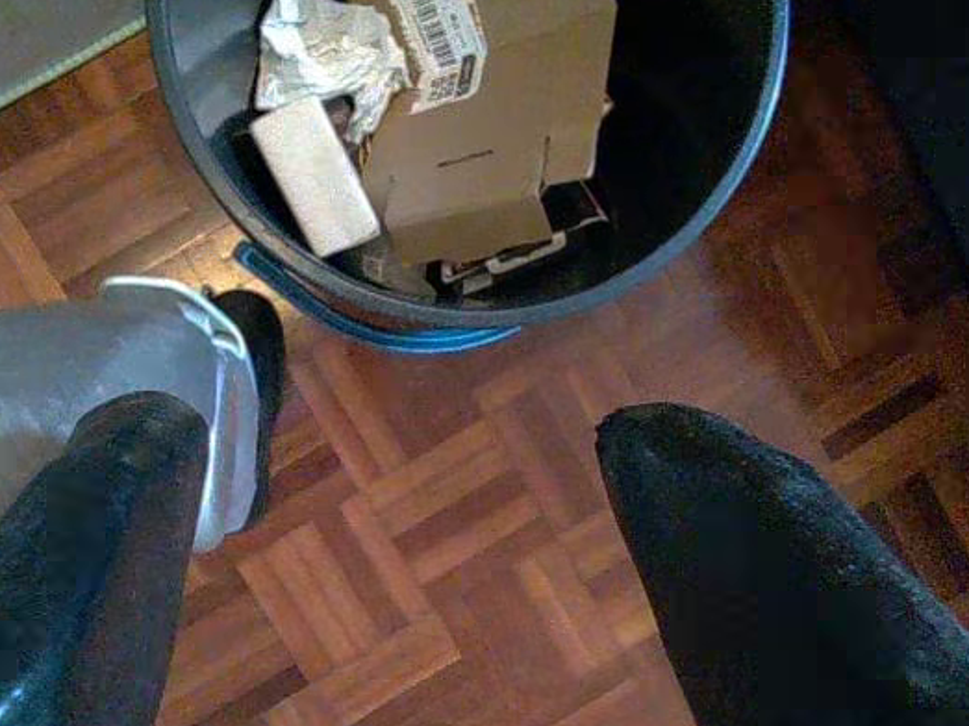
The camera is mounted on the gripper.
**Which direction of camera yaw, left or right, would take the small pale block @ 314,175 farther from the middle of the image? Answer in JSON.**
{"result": "right"}

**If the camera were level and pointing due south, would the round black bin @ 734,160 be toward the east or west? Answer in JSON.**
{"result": "west"}

